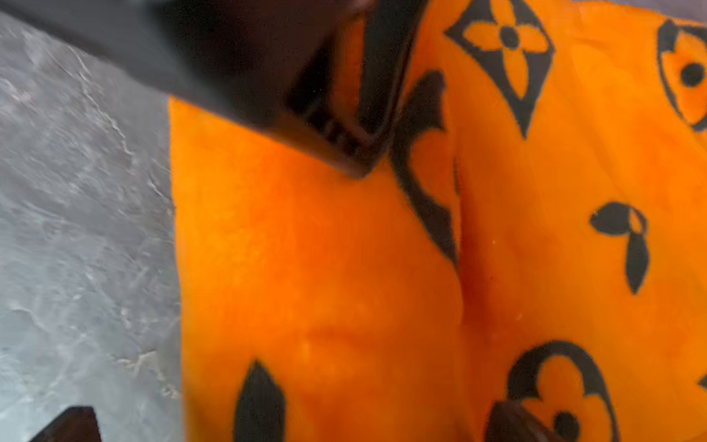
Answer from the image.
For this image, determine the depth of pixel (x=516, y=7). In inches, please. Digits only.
7.8
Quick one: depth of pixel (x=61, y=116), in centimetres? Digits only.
15.4
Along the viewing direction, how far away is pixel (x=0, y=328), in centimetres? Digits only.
13.8
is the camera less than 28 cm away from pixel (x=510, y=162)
yes
